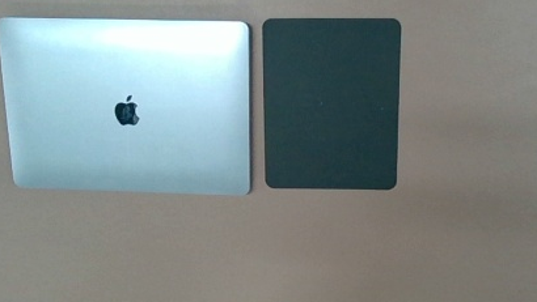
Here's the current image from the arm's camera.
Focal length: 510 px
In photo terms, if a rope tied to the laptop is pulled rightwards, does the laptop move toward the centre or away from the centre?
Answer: toward the centre
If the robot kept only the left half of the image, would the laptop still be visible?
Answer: yes
